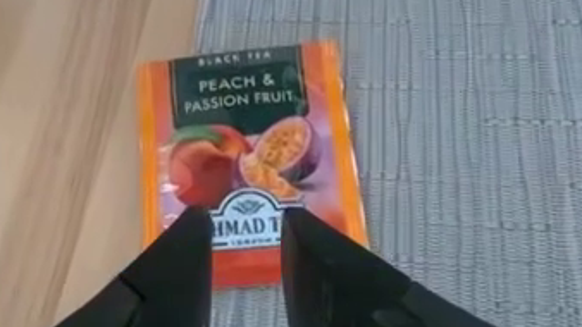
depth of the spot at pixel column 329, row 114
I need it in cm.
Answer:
18.0
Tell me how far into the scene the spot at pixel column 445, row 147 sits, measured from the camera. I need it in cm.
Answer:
18.0
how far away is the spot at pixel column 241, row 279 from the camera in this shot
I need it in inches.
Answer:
6.3
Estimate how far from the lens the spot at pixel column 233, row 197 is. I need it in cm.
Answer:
16.8
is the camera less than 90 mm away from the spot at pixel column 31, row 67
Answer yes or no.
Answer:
no
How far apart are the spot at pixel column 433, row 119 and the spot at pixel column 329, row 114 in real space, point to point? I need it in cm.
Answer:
3.2
